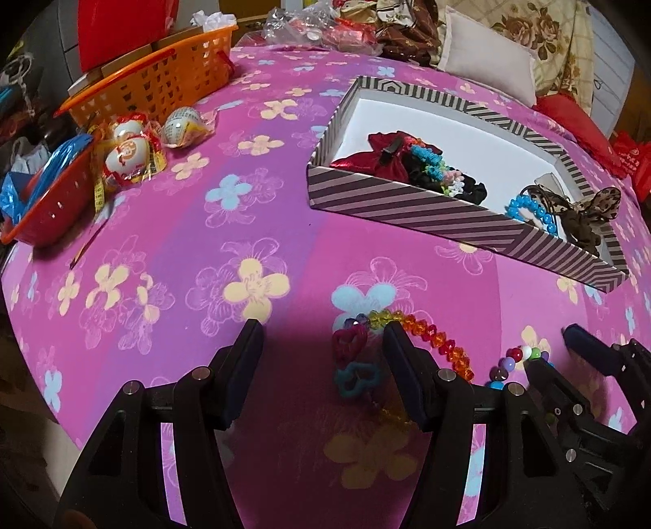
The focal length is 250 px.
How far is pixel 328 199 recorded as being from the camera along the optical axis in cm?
15.9

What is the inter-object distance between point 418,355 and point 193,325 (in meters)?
0.117

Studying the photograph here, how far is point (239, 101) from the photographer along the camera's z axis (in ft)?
0.943

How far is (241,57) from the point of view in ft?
1.351

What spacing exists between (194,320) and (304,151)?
16.8cm

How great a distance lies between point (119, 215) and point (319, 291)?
20.3 centimetres

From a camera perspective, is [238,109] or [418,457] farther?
[238,109]

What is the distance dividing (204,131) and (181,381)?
248 mm

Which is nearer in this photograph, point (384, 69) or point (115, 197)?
point (115, 197)

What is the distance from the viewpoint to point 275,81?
336mm

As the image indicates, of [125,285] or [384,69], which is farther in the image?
[384,69]

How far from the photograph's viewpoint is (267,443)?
0.313 feet

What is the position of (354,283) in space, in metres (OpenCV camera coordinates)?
(0.019, 0.009, 0.141)

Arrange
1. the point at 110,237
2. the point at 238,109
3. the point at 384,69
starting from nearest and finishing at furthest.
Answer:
the point at 110,237, the point at 238,109, the point at 384,69

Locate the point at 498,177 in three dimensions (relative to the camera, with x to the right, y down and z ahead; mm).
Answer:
(182, -92, 200)

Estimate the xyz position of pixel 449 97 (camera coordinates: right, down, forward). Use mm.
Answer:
(164, -217, 236)

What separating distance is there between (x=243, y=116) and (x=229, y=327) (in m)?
0.251

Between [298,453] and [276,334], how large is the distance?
2.47 inches

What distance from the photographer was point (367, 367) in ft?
0.365

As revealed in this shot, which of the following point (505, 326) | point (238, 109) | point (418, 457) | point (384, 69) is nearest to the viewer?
point (418, 457)

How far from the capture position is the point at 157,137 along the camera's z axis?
20.1 cm

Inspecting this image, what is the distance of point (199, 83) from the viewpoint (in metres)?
0.290

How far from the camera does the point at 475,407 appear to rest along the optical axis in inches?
2.38
